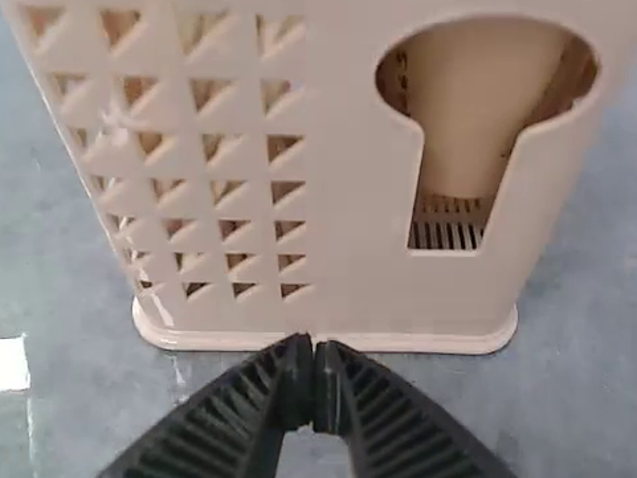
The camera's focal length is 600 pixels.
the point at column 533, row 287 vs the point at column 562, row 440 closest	point at column 562, row 440
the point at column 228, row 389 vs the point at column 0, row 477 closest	point at column 228, row 389
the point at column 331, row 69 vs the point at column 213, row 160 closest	point at column 331, row 69
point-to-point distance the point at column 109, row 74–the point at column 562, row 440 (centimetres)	18
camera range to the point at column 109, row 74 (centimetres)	13
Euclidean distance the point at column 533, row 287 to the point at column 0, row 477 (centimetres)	20
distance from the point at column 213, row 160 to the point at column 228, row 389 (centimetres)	6
